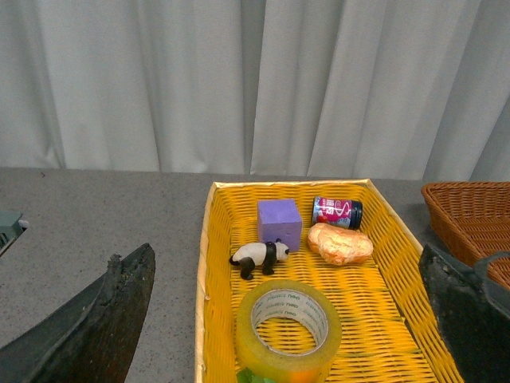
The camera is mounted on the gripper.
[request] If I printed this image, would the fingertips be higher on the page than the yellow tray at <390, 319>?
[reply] yes
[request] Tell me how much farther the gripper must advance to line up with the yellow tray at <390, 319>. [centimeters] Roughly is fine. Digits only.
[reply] 19
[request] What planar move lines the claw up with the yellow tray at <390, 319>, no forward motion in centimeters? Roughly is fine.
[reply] 16 to the right / 27 down
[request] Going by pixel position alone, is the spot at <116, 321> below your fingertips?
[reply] yes
